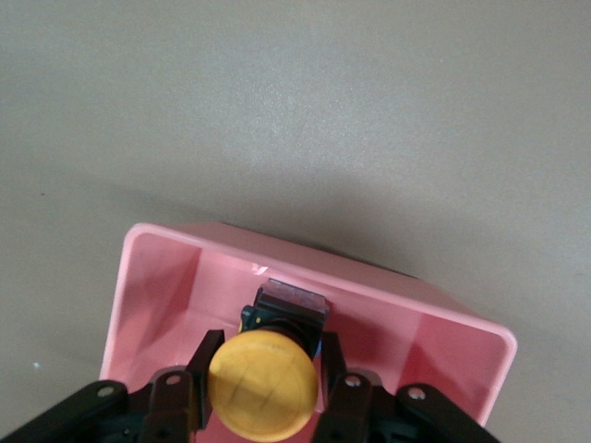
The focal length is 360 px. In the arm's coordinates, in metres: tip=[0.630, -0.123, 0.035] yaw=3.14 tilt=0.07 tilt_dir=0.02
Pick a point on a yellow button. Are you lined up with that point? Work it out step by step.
Yellow button: pixel (261, 382)
Going straight down, the gripper lands at: (274, 352)
Error right in the picture ≈ 0.001 m
Error up in the picture ≈ 0.010 m (as if seen from straight overhead; perspective puts the point's pixel below the landing spot)
Picture right, in the arm's axes = (cos(yaw), sin(yaw)) = (cos(3.14), sin(3.14)) = (-1.000, 0.002)
Picture up, in the arm's axes = (-sin(yaw), cos(yaw)) = (-0.002, -1.000)
Move = error right × picture right + error up × picture up = 0.001 × (-1.000, 0.002) + 0.010 × (-0.002, -1.000) = (-0.001, -0.010) m
New position = tip + move = (0.630, -0.123) + (-0.001, -0.010) = (0.629, -0.133) m
Length of the move = √((-0.001)² + (-0.010)²) = 0.010 m
Lined up (within 0.02 m)? 0.010 < 0.02, so yes
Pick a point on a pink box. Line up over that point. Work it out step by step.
Pink box: pixel (187, 281)
Going straight down, the gripper lands at: (274, 352)
Error right in the picture ≈ -0.049 m
Error up in the picture ≈ 0.025 m
Picture right, in the arm's axes = (cos(yaw), sin(yaw)) = (cos(3.14), sin(3.14)) = (-1.000, 0.002)
Picture up, in the arm's axes = (-sin(yaw), cos(yaw)) = (-0.002, -1.000)
Move = error right × picture right + error up × picture up = -0.049 × (-1.000, 0.002) + 0.025 × (-0.002, -1.000) = (0.049, -0.025) m
New position = tip + move = (0.630, -0.123) + (0.049, -0.025) = (0.679, -0.148) m
Length of the move = √(0.049² + (-0.025)²) = 0.055 m
Lined up before the move (within 0.02 m)? 0.055 ≥ 0.02, so no
